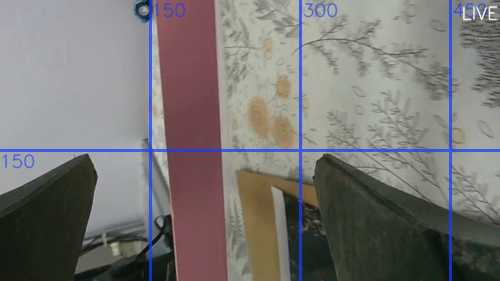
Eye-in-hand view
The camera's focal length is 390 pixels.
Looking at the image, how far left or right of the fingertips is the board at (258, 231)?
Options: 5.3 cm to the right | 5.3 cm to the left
5.3 cm to the right

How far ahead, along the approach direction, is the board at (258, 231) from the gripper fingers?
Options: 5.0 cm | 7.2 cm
7.2 cm

